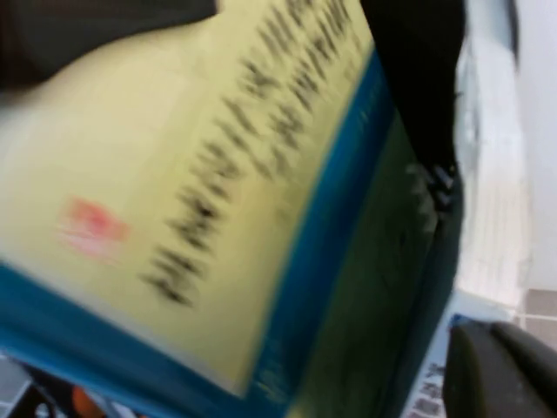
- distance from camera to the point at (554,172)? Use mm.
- roughly 354 millimetres
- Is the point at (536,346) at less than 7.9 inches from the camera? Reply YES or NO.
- YES
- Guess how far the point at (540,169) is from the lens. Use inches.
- roughly 14.0 inches
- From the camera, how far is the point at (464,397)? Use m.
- roughly 0.103 metres
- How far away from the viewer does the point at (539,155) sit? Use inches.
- roughly 13.7 inches
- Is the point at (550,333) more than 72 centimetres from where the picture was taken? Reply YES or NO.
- NO
